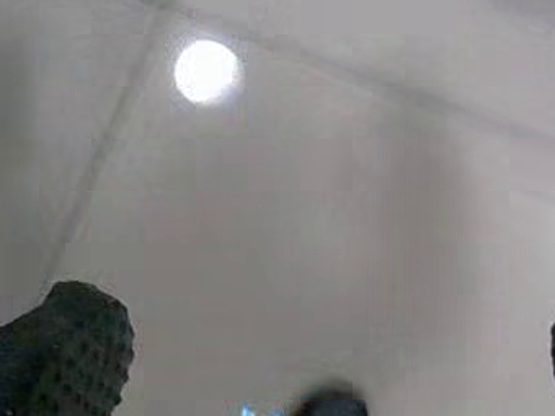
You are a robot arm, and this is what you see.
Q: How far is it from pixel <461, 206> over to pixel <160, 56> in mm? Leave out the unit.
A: 341
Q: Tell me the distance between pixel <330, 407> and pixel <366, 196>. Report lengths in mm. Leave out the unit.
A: 204
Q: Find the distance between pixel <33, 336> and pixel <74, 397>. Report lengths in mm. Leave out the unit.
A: 9
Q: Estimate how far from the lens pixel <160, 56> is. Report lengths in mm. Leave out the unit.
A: 693
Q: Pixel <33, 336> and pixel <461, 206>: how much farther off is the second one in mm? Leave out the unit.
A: 554
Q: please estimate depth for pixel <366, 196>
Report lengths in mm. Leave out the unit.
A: 642
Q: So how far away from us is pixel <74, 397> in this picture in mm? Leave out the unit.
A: 80
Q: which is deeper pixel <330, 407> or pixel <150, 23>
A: pixel <150, 23>
